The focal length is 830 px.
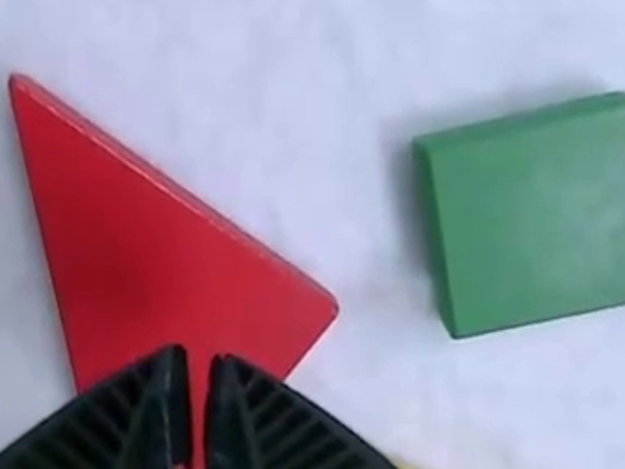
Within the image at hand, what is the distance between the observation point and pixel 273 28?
0.469 feet

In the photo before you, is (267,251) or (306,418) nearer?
(306,418)

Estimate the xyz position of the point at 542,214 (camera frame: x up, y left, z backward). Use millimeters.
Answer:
(3, -38, -144)

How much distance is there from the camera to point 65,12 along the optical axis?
0.458 feet

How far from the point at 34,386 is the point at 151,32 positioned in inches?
2.76

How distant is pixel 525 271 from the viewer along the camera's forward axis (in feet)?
0.478

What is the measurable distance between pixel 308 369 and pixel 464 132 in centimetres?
5.2

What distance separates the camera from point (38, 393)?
15.6 cm

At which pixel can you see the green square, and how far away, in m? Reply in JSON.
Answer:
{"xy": [536, 210], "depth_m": 0.143}

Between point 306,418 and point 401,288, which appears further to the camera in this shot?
point 401,288

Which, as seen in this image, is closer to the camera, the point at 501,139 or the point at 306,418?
the point at 306,418

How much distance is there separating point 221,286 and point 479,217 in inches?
1.77

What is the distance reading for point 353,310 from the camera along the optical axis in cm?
15.6

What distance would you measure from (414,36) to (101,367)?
8.0 cm

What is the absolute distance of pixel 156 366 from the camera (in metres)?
0.121

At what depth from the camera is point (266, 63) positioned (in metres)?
0.144

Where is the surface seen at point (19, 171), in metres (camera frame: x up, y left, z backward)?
(0.011, 0.052, -0.146)

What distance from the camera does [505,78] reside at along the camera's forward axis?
0.148 m
